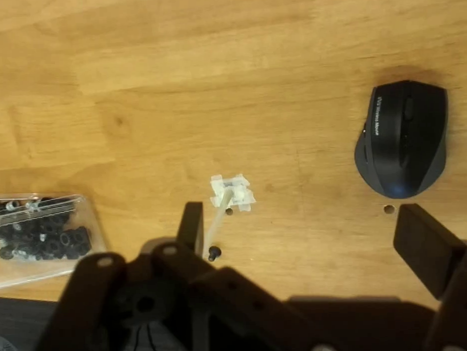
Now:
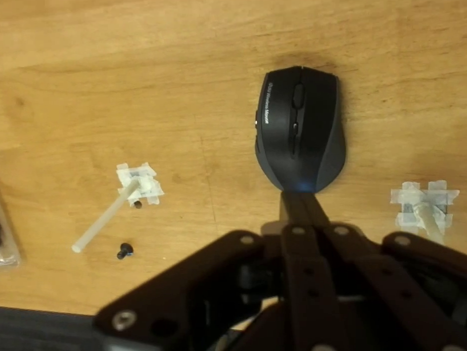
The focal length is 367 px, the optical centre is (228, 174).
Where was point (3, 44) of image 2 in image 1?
[106, 69]
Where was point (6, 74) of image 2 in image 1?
[107, 96]
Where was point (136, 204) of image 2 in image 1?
[227, 211]
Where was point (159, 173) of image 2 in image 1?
[253, 183]
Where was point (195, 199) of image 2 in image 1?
[288, 206]
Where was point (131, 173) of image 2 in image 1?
[225, 184]
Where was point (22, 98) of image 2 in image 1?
[121, 117]
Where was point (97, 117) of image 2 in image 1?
[195, 133]
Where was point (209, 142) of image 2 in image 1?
[305, 155]
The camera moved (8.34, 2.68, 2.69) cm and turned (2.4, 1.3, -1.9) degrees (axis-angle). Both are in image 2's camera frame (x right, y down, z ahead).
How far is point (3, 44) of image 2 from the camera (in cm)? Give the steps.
Match in image 1: (106, 69)
Lens distortion: small
With the camera's turn undone = (106, 69) rotated by (-2.4, -1.3, 1.9) degrees = (101, 81)
Parallax in x = 101 − 3 = 98 px
Pixels from centre = 101 − 228 = -127 px
Depth = (focal length × move right − pixels from centre × move ahead) ÷ parallax = (367 × 8.34 − (-127) × 2.69) ÷ 98 = (3060.78 − (-341.63)) ÷ 98 = 3402.41 ÷ 98 = 34.7 cm
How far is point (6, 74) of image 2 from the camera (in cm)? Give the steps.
Match in image 1: (107, 96)
Lens distortion: small
With the camera's turn undone = (107, 96) rotated by (-2.4, -1.3, 1.9) degrees = (101, 107)
Parallax in x = 101 − 6 = 95 px
Pixels from centre = 101 − 228 = -127 px
Depth = (focal length × move right − pixels from centre × move ahead) ÷ parallax = (367 × 8.34 − (-127) × 2.69) ÷ 95 = (3060.78 − (-341.63)) ÷ 95 = 3402.41 ÷ 95 = 35.8 cm
